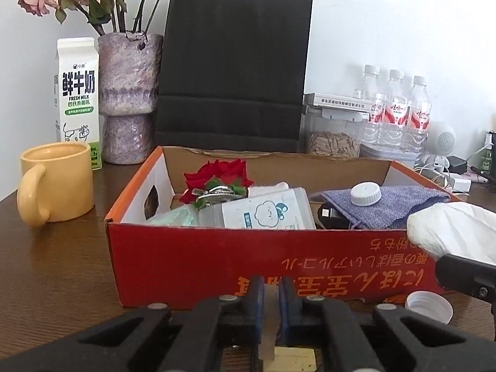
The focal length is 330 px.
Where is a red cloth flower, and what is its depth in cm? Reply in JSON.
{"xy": [228, 173], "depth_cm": 25.6}
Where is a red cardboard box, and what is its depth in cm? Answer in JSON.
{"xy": [175, 266], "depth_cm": 20.8}
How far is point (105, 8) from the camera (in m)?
0.445
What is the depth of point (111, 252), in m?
0.199
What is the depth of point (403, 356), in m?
0.067
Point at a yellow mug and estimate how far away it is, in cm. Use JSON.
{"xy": [55, 189], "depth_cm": 31.0}
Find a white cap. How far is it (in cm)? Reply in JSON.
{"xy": [367, 193], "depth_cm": 29.9}
